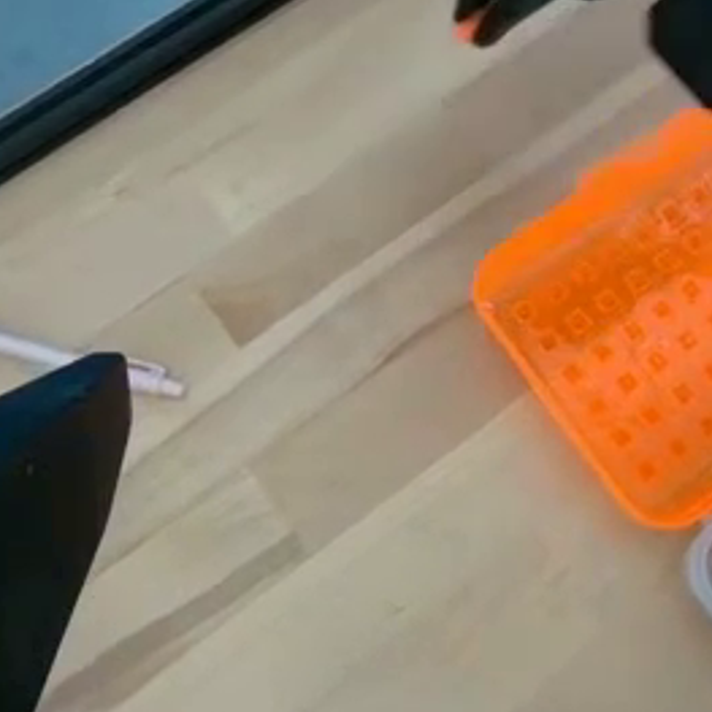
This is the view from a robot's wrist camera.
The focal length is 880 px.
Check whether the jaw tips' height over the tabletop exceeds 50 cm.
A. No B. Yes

A

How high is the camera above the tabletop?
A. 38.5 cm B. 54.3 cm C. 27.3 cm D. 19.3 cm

A

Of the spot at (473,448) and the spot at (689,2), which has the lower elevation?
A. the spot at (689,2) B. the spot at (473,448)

B

